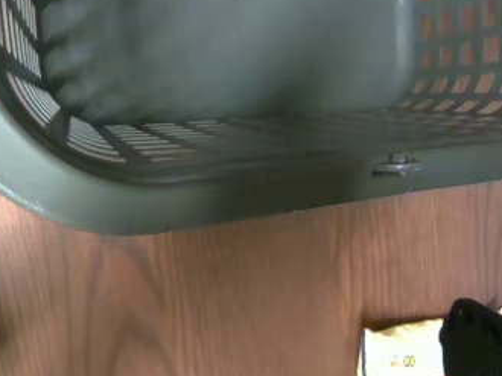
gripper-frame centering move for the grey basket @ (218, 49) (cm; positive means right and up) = [1.6, -3.5]
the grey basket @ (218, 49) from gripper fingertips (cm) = 36.0
